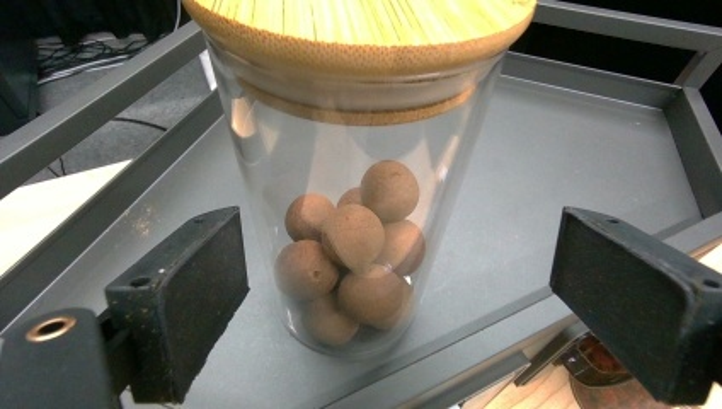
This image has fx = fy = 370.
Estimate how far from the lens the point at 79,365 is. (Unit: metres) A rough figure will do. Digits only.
0.05
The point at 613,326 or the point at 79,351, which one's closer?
point at 79,351
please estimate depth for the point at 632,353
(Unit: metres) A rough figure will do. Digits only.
0.07
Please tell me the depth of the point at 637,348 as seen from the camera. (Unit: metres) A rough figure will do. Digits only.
0.07
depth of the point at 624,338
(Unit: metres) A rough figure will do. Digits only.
0.08
